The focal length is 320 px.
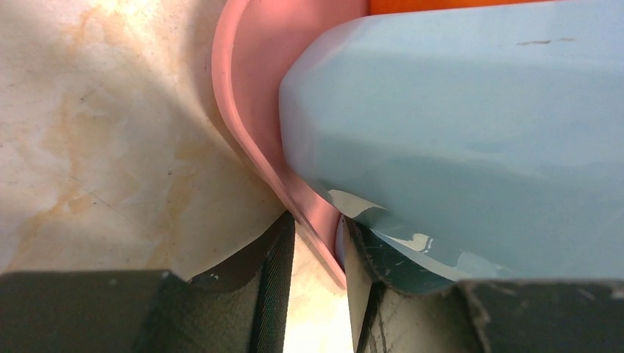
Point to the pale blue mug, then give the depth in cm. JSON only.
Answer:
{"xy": [471, 140], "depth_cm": 8.2}

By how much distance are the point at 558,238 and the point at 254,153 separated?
0.095 meters

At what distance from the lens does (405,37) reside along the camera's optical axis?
0.103 meters

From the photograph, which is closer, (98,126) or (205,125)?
(98,126)

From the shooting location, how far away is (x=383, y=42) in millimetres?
104

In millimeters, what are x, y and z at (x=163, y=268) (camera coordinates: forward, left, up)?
(108, 53, -32)

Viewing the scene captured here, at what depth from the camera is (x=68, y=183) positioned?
80mm

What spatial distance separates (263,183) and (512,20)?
0.102m

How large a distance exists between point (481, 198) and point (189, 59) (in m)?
0.092

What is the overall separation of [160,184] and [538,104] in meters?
0.108

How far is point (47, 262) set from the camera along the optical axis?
0.082m

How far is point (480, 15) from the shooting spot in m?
0.097

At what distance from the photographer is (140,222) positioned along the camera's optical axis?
98mm

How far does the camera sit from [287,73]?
12.4 centimetres

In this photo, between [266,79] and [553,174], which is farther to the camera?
[266,79]

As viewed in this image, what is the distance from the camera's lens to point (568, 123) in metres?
0.073

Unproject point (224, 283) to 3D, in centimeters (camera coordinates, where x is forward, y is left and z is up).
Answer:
(6.9, 2.0, -2.3)

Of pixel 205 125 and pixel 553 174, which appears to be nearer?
pixel 553 174
